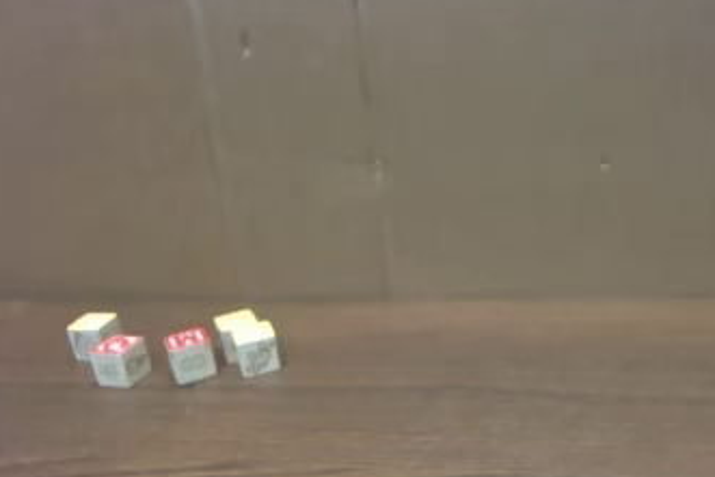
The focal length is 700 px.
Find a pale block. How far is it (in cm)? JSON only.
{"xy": [122, 359], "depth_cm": 52.8}
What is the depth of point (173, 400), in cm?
51.3
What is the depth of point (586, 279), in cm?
61.1
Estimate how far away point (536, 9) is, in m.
0.53
